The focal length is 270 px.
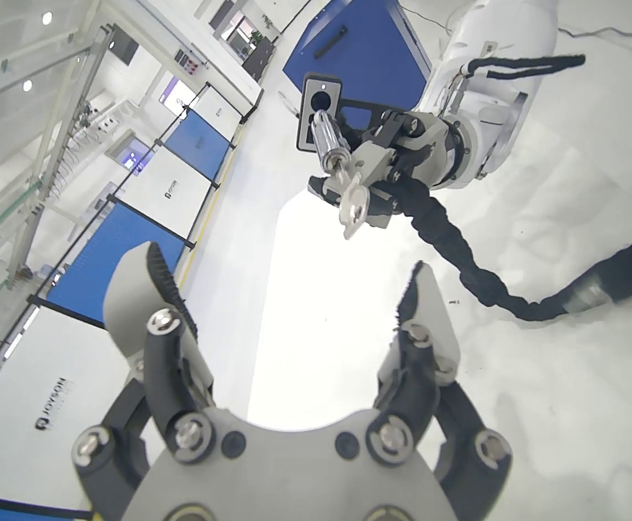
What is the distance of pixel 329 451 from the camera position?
0.057m

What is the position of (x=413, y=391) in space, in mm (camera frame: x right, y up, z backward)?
(27, -36, -74)

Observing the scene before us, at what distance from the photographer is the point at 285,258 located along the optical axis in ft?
2.217

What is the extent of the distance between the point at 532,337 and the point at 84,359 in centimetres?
294.9

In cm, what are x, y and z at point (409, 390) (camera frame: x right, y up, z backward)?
(2.6, -3.6, -7.4)

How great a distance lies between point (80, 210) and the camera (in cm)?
462.9

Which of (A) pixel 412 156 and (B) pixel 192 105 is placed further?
(B) pixel 192 105

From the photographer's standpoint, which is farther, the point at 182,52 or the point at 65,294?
the point at 182,52

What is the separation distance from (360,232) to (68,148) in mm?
6651

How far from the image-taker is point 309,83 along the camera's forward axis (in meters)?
0.225

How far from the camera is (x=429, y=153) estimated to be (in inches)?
7.33

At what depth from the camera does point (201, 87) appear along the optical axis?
15.281 feet

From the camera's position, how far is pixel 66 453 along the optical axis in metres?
1.719

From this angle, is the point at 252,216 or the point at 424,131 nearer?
the point at 424,131

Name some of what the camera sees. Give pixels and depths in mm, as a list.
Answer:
- key [354,208]: 156 mm

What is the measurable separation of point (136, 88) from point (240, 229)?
510.2cm

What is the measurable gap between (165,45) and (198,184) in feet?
7.890

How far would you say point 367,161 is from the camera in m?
0.167
